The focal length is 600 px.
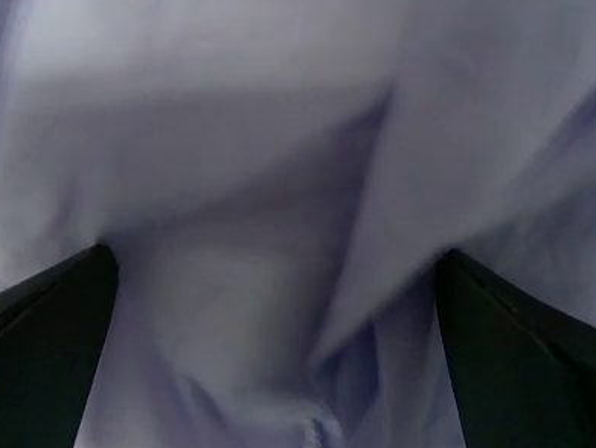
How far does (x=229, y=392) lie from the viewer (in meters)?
0.148

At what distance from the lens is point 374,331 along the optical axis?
14.2cm

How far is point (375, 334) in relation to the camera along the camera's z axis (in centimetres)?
14.1

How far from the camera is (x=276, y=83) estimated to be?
121 millimetres

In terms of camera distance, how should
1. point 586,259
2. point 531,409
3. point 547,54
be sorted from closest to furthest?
point 531,409, point 547,54, point 586,259

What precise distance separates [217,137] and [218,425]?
0.073m

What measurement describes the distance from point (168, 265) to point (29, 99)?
48 millimetres

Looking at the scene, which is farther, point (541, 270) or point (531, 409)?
point (541, 270)

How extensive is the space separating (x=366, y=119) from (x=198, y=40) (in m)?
0.038

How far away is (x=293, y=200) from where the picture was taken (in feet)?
0.449

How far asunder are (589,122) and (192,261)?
0.301 ft

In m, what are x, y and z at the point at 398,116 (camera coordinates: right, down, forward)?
(0.021, -0.022, 0.123)

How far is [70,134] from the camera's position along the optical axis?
0.434ft

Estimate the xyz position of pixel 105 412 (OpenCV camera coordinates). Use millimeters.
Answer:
(-48, 47, 152)

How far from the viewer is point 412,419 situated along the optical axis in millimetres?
144

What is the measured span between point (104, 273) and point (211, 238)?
0.089ft

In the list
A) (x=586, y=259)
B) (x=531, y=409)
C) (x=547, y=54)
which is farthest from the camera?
(x=586, y=259)

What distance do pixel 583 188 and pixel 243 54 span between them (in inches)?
3.05

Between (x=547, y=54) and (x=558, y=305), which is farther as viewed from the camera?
(x=558, y=305)

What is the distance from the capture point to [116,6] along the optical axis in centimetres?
11.5

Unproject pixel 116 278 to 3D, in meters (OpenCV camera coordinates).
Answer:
(-0.045, 0.013, 0.149)

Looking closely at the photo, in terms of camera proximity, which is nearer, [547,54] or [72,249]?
[547,54]

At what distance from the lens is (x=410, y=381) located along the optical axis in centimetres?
14.3
